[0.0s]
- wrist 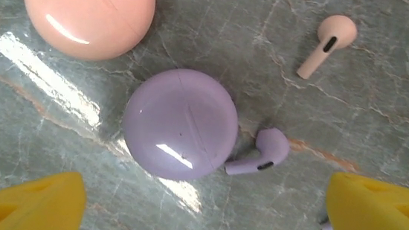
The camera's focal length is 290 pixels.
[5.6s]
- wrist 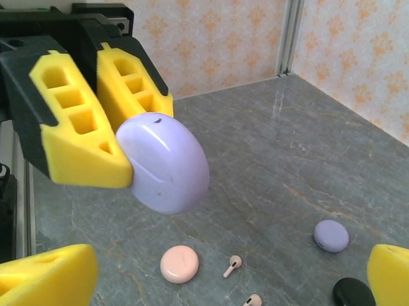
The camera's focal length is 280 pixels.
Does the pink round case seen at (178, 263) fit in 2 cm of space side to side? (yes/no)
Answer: no
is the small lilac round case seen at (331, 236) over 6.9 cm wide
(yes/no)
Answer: no
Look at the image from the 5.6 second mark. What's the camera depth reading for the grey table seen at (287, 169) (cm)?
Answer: 53.4 cm
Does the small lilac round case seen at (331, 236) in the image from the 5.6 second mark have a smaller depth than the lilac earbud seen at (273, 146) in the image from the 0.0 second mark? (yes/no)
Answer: no
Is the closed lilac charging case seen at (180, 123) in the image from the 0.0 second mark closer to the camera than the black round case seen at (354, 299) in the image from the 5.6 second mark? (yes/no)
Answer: yes
